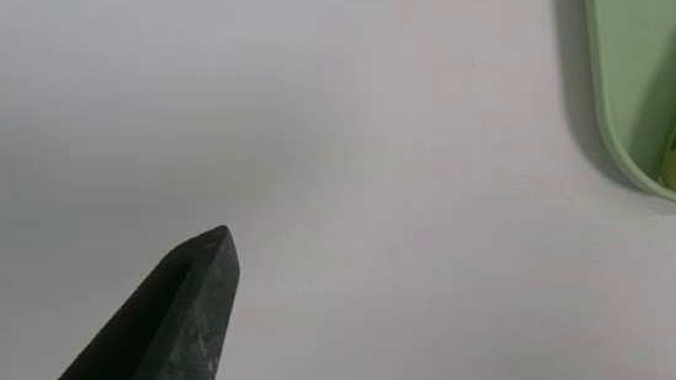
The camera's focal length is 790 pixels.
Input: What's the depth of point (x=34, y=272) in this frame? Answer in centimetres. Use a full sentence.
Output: The z-distance from the camera to point (x=34, y=272) is 24.1 centimetres.
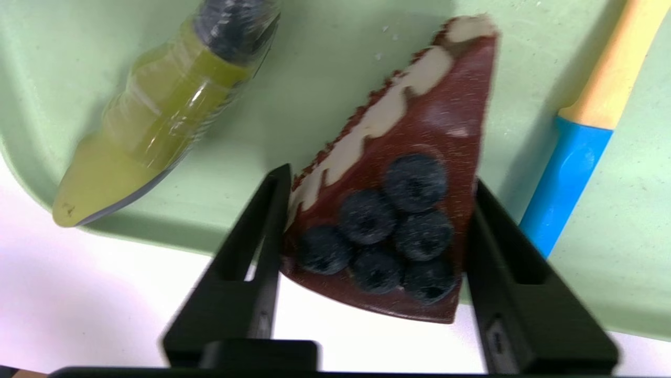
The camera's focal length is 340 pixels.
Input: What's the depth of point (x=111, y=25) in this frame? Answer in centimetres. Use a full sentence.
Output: The z-distance from the camera to point (x=111, y=25) is 11.9 centimetres.
